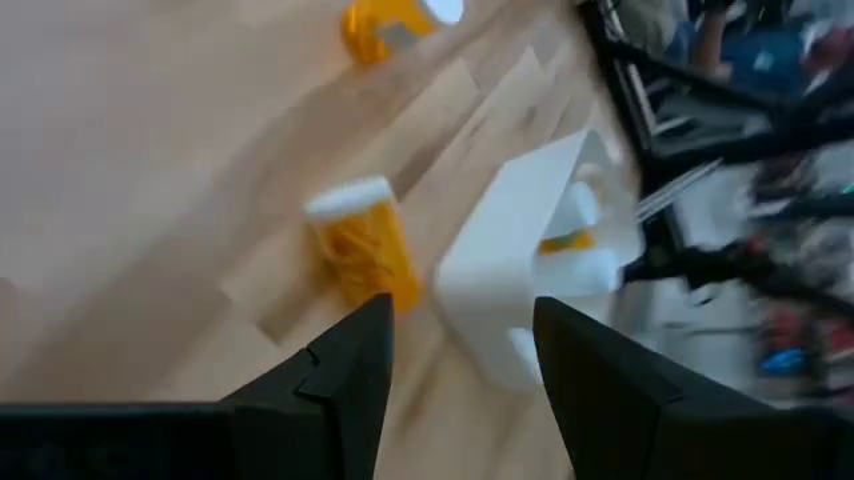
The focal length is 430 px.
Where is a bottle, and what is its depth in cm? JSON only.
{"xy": [354, 219], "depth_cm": 21.2}
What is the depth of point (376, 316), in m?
0.091
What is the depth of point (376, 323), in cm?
8.7
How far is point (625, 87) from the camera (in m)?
0.661
